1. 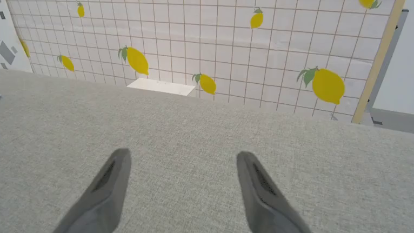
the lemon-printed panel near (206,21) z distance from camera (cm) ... 75
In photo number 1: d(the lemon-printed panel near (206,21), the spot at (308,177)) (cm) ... 64
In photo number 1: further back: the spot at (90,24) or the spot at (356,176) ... spot at (90,24)
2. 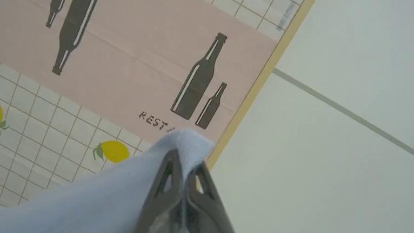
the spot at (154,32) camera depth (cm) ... 51
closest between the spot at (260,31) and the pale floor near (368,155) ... spot at (260,31)
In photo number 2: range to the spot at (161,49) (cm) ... 52
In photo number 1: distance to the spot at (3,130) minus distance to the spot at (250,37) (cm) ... -50
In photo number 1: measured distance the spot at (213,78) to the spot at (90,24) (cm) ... 46
